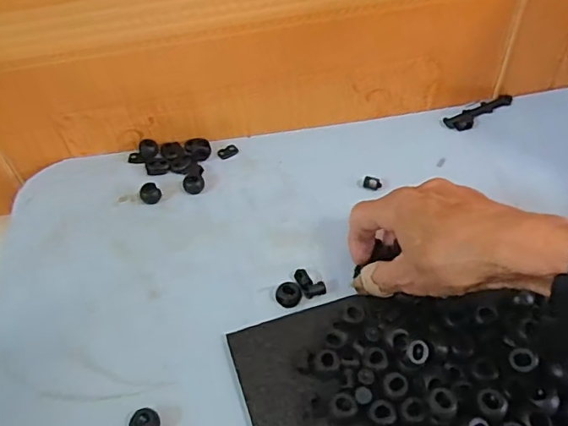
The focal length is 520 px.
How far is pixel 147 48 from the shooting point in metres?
0.398

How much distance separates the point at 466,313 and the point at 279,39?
247 millimetres

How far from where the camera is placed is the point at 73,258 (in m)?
0.386

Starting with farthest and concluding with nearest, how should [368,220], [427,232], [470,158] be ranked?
[470,158]
[368,220]
[427,232]

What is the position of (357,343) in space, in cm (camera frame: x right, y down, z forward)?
(4.5, 8.1, 32.6)

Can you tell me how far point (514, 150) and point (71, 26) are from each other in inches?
14.70

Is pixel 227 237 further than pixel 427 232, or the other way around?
pixel 227 237

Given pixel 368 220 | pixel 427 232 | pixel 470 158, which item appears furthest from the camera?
pixel 470 158

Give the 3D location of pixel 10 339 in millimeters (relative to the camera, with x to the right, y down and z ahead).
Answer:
(-177, 82, 333)

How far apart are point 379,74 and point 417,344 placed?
248mm

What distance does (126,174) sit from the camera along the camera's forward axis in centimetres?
45.1

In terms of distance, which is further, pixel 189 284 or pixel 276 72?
pixel 276 72

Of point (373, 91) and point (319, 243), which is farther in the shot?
point (373, 91)

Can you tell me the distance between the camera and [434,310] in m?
0.340

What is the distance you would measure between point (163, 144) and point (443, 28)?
259 millimetres

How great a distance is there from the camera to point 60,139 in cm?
44.6

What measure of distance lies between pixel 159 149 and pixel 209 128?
4.8 centimetres

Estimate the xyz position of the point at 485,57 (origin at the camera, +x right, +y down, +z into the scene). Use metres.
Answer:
(0.177, -0.136, 0.463)

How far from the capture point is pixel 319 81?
453mm

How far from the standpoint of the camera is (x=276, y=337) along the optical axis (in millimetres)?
338

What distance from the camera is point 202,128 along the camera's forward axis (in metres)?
0.469

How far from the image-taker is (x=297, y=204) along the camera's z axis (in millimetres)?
426

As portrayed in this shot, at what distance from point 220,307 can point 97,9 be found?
23.0cm
